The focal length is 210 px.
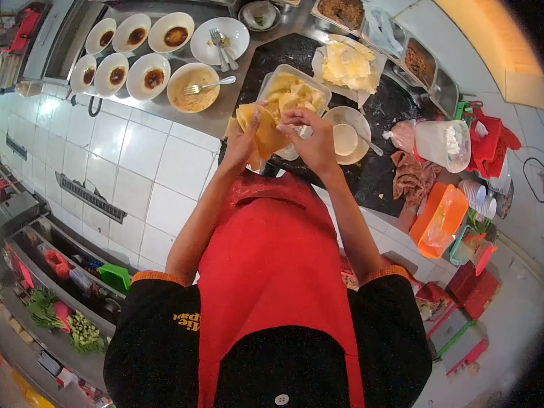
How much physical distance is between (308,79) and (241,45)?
0.731 ft

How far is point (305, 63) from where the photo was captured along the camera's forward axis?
1.731 feet

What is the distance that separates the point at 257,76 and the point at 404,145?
523 millimetres

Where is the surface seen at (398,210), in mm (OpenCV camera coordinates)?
(504, 24, 722)

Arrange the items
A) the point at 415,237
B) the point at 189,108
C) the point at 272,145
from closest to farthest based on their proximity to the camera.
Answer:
1. the point at 272,145
2. the point at 189,108
3. the point at 415,237

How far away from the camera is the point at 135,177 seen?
1435mm

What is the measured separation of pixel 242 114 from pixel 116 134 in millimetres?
1602

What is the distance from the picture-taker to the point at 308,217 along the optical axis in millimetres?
449

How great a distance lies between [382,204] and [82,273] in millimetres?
2284

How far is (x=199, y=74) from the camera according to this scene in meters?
0.516

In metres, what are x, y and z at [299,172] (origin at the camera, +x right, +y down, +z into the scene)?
(0.086, -0.099, 0.655)

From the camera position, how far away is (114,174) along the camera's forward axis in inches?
55.08

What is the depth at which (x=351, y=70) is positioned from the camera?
1.570 ft

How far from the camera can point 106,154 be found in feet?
4.369

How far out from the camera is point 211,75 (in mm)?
497

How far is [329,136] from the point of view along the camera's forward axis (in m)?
0.366

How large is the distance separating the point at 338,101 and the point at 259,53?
0.287m

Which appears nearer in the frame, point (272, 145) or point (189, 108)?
point (272, 145)

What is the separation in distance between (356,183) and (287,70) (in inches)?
16.59

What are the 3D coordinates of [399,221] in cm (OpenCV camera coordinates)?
(52.7, 6.9, 74.6)

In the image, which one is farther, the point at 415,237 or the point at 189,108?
the point at 415,237

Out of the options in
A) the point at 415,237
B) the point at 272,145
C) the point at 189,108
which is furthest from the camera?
the point at 415,237
